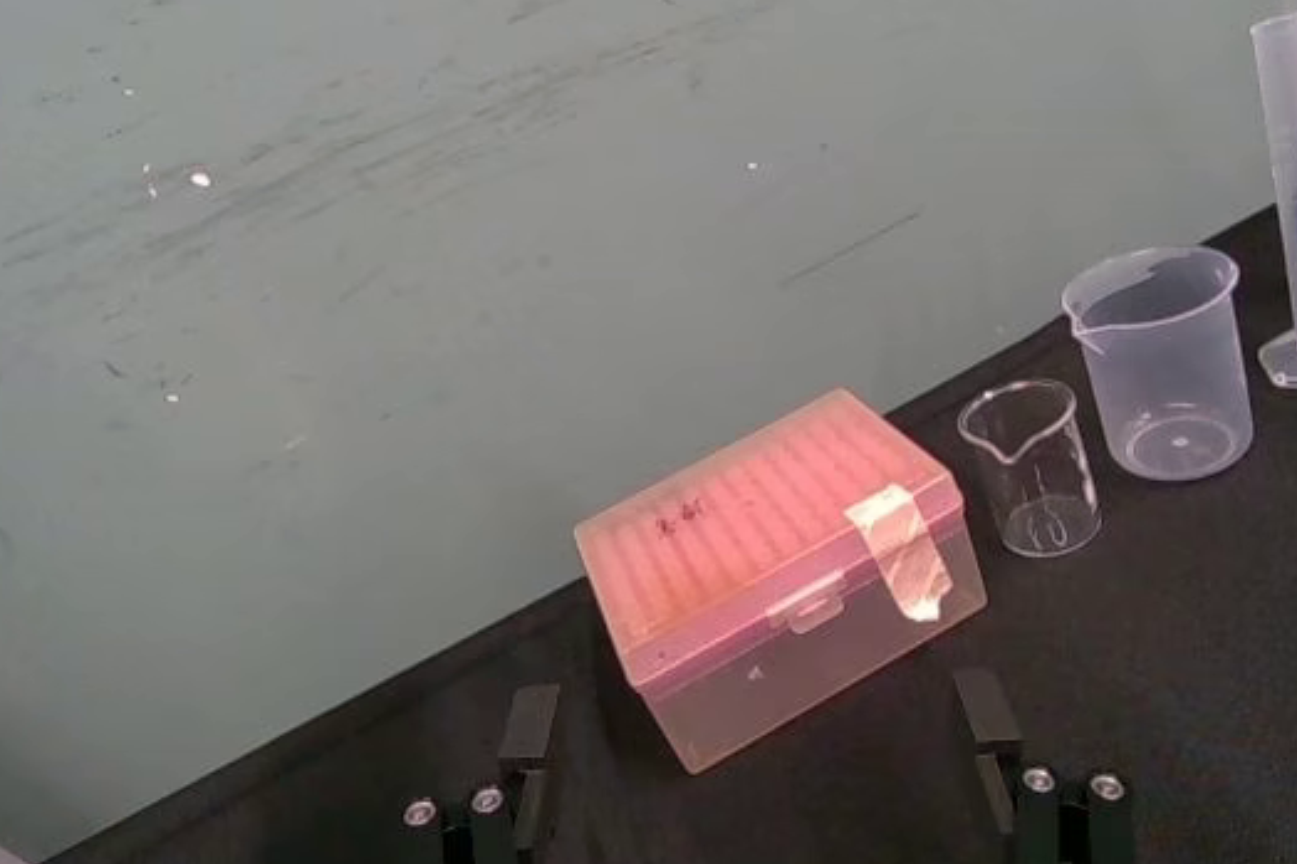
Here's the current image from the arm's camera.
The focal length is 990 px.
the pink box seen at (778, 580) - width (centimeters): 12.0
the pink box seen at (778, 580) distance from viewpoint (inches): 12.3
